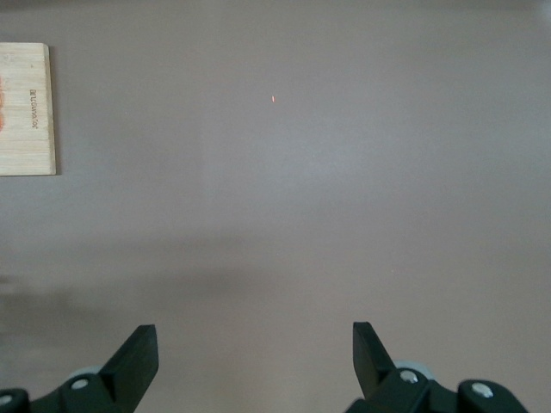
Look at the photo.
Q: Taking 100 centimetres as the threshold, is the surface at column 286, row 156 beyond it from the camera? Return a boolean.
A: False
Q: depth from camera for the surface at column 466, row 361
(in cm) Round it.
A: 69 centimetres
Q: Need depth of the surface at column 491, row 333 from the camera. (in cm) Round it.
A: 69 centimetres
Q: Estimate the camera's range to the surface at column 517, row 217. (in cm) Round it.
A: 68 centimetres
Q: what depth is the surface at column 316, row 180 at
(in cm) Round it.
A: 66 centimetres
